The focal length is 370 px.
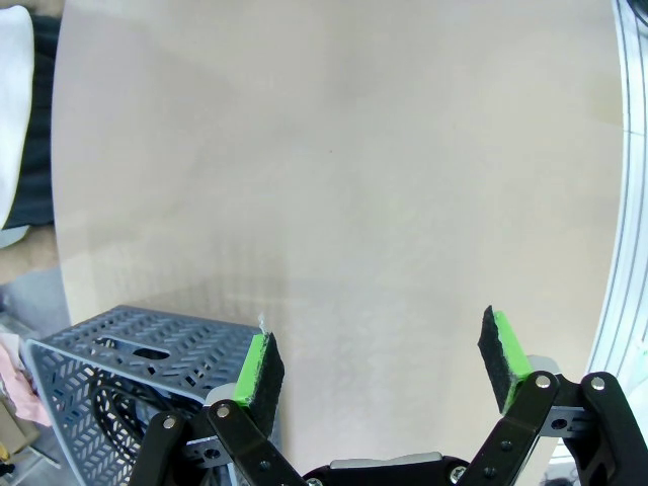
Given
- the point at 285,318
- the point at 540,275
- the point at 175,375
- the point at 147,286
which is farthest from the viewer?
the point at 147,286

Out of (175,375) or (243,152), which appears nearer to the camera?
(175,375)

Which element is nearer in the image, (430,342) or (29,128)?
(430,342)

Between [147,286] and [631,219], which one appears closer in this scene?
[147,286]

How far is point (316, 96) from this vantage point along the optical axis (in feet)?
0.911

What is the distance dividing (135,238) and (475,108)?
0.338 metres

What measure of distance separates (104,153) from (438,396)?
16.28 inches

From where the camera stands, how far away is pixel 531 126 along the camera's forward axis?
0.813 feet

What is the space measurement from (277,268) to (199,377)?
0.117m

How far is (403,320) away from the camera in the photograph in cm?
30.4

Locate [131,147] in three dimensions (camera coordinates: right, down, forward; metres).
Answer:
(-0.193, -0.101, 0.322)

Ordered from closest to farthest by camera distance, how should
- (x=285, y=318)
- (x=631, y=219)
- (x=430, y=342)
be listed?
1. (x=430, y=342)
2. (x=285, y=318)
3. (x=631, y=219)

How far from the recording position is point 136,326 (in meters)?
0.313

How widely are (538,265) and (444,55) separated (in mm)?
186

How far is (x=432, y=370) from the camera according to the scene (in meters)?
0.308

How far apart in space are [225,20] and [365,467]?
1.112ft

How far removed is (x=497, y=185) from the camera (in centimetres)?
26.4

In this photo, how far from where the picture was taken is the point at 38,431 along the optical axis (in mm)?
2108

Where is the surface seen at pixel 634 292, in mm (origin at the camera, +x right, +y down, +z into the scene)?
(1032, 145, 909)

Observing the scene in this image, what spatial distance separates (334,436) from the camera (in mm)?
346

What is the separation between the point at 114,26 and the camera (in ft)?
0.973

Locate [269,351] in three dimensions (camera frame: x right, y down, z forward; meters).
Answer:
(-0.020, 0.037, 0.128)

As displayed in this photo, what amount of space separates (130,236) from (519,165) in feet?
1.211
